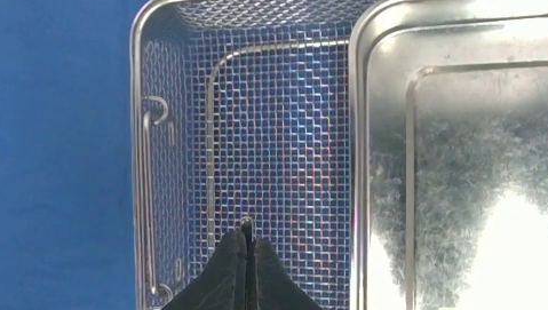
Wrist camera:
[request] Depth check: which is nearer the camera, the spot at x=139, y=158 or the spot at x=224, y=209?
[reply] The spot at x=139, y=158
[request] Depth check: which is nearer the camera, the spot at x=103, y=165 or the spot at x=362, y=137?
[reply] The spot at x=362, y=137
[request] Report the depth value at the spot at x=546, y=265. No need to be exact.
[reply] 29 centimeters
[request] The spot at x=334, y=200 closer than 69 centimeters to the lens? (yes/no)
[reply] Yes
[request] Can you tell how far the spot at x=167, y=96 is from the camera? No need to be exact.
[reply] 31 centimeters
